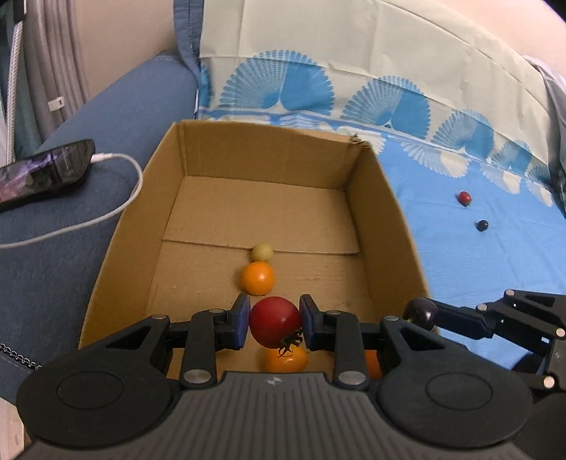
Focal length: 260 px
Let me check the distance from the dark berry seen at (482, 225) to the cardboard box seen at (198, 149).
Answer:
58.5 centimeters
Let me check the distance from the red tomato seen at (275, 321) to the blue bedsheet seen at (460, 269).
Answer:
41.5 centimeters
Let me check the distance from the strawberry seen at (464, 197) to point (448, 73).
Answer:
36.0 centimeters
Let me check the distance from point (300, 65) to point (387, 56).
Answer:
22.0 centimeters
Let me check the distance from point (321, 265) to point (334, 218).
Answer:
8.8 centimeters
